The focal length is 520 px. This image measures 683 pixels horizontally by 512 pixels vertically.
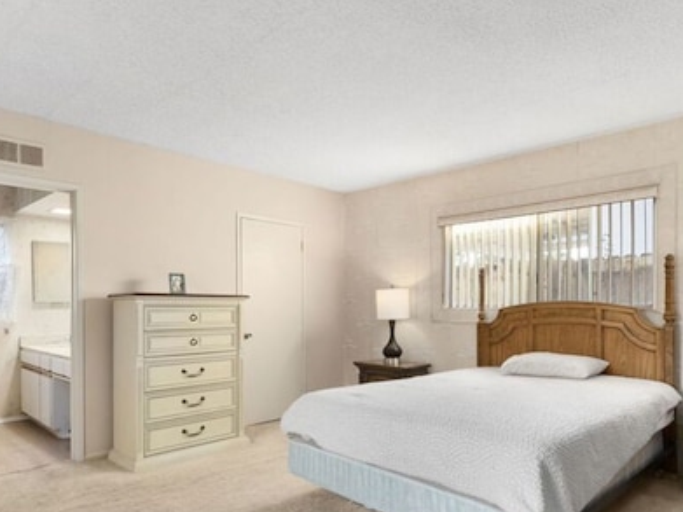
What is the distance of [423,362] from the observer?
5084 mm

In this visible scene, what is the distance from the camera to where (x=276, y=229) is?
5.34 m

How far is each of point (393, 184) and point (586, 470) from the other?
3.79 meters

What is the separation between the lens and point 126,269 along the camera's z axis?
425 centimetres

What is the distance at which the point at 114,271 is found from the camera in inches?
165

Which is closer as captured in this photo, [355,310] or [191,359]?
[191,359]

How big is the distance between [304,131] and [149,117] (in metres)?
1.10

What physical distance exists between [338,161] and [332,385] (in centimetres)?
249

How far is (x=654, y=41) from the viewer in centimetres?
258

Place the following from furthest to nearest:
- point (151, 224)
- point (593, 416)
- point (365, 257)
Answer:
1. point (365, 257)
2. point (151, 224)
3. point (593, 416)

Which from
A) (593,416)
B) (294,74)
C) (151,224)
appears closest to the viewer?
(593,416)

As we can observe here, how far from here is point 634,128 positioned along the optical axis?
3.82 metres

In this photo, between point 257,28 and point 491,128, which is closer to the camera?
point 257,28

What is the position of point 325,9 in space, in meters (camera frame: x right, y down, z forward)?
(-0.06, -1.08, 2.39)

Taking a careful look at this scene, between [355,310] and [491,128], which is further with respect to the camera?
[355,310]

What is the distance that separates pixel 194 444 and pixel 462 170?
334cm

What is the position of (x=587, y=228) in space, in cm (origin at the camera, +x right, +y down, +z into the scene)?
(194, -21, 404)

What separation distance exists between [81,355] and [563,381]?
11.5 feet

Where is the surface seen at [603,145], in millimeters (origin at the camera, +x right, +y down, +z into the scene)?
(2021, -840, 3983)

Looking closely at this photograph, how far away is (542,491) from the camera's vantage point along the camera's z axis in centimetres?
193

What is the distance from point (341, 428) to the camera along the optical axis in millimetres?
2808

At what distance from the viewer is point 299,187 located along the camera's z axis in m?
5.62

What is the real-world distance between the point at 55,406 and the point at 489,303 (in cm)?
400
